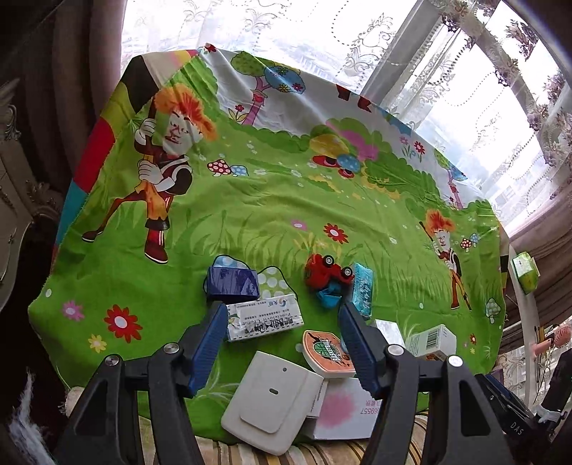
the depth at the point at (305, 181)? (in centimetres) Don't use digits.
Thirty-six centimetres.
Need to know how much deeper the point at (300, 186) is than the point at (131, 277). (in centimetres) Don't use digits.
Eighteen centimetres.
In this picture, how far from the camera is the point at (264, 98)? (in centimetres) Don't use digits.
Thirty-seven centimetres.
How far from the camera would you say the point at (235, 341) is? (in centimetres) Don't use digits.
Eighteen centimetres.
What is the distance between the camera and the point at (375, 119)? (in centimetres) Don't use digits.
Forty-four centimetres.
How far away does the point at (404, 207) sit from the point where this was shot? (in centimetres) Don't use digits.
Forty-three centimetres.
How far is the point at (300, 186) away from the point at (305, 181)? (in centimetres) Don't use digits.
Two centimetres.
